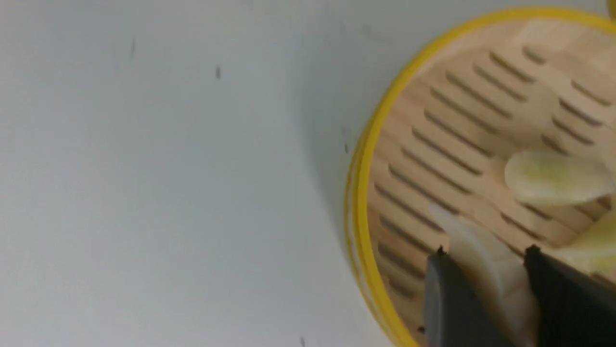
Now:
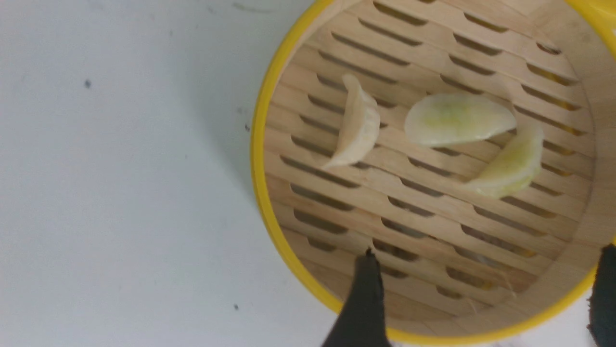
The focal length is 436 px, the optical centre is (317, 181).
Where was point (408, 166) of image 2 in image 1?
[499, 220]
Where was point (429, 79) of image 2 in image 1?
[530, 136]
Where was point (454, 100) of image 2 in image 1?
[558, 158]
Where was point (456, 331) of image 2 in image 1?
out of view
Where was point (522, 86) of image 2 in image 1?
out of view
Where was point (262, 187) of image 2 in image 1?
[360, 204]
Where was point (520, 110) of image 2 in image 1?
out of view
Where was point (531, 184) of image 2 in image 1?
out of view
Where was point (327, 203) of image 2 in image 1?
[411, 239]
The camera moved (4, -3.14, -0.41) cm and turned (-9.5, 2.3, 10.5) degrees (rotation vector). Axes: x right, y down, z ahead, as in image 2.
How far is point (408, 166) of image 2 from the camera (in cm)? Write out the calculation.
Match in image 1: (499, 220)
Lens distortion: small
Corrected for the turn = (499, 220) rotated by (9.5, -2.3, -10.5) degrees = (477, 116)
Disparity in x = 477 - 408 = 69 px
Pixels from centre = 477 - 317 = 160 px
Depth = (focal length · move right - pixels from centre · move ahead) / disparity = (436 · 4 - 160 · (-0.41)) / 69 = (1744 - (-65.6)) / 69 = 1809.6 / 69 = 26.2 cm
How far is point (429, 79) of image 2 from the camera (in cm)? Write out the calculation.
Match in image 1: (530, 136)
Lens distortion: small
Corrected for the turn = (530, 136) rotated by (9.5, -2.3, -10.5) degrees = (498, 25)
Disparity in x = 498 - 429 = 69 px
Pixels from centre = 498 - 317 = 181 px
Depth = (focal length · move right - pixels from centre · move ahead) / disparity = (436 · 4 - 181 · (-0.41)) / 69 = (1744 - (-74.21)) / 69 = 1818.21 / 69 = 26.4 cm
